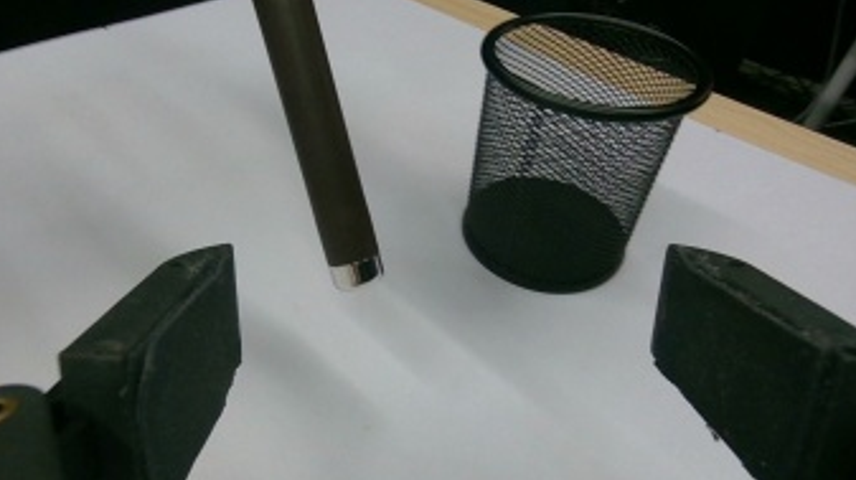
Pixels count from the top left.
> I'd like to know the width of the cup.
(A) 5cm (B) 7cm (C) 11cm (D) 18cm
(B) 7cm
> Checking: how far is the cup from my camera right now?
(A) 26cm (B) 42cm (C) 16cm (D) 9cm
(A) 26cm
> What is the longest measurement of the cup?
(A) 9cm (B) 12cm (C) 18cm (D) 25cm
(B) 12cm
